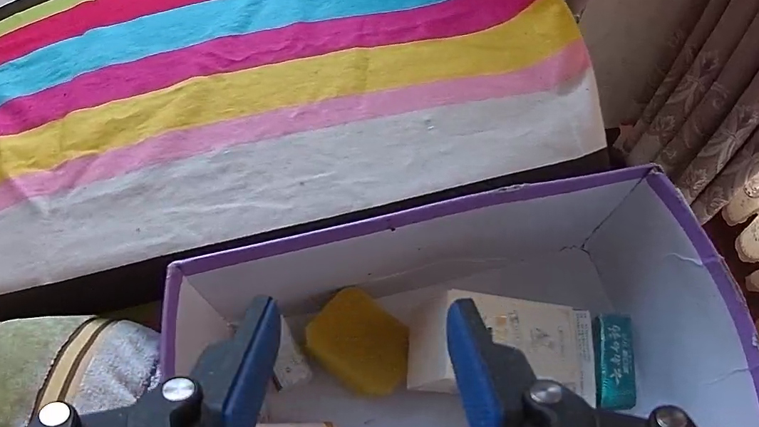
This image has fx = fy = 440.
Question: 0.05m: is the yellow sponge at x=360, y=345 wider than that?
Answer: yes

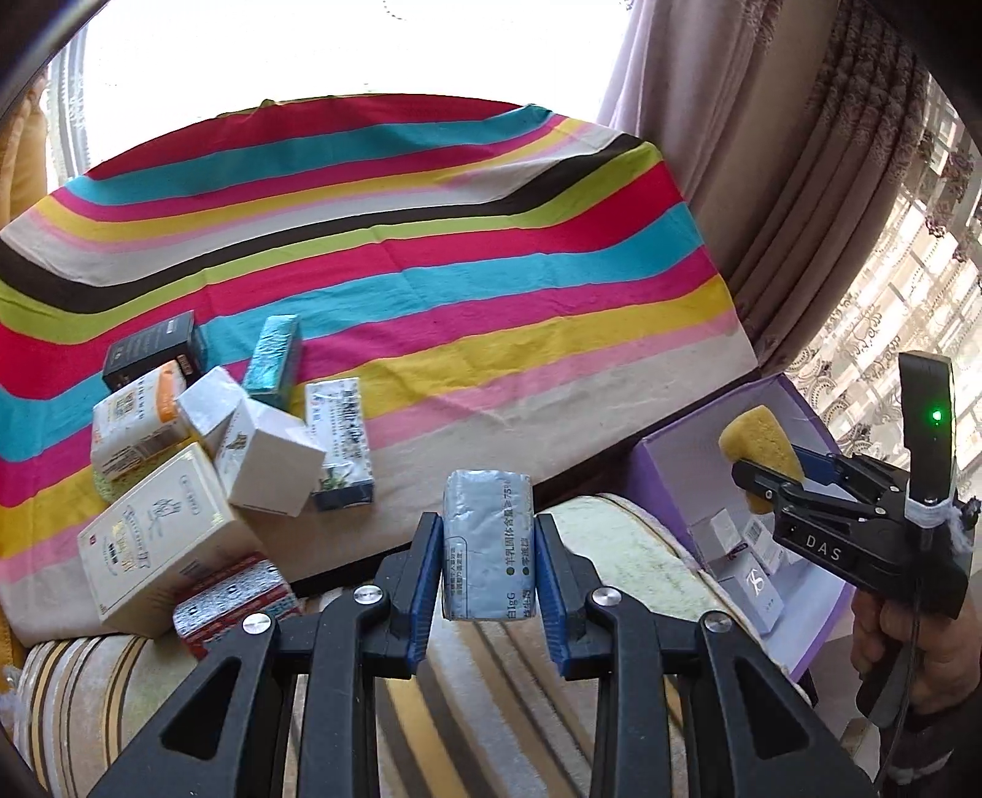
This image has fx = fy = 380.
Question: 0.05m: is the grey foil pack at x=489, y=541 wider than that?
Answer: no

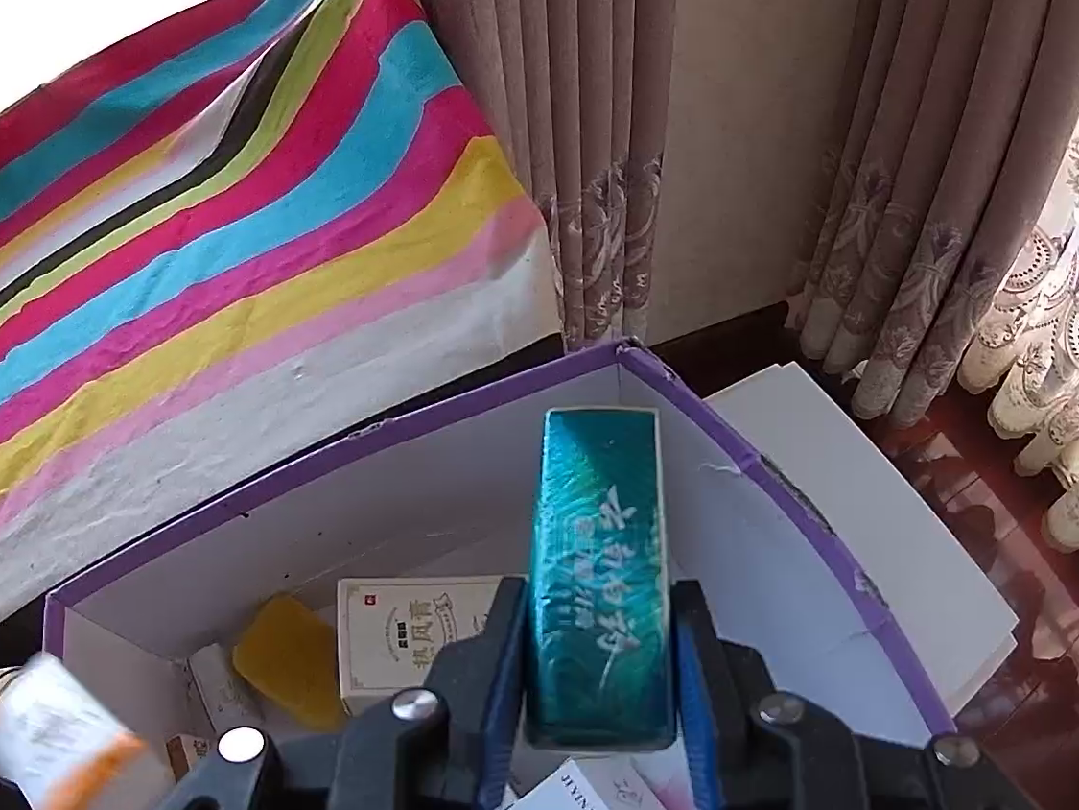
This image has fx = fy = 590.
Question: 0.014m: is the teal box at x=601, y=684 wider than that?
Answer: yes

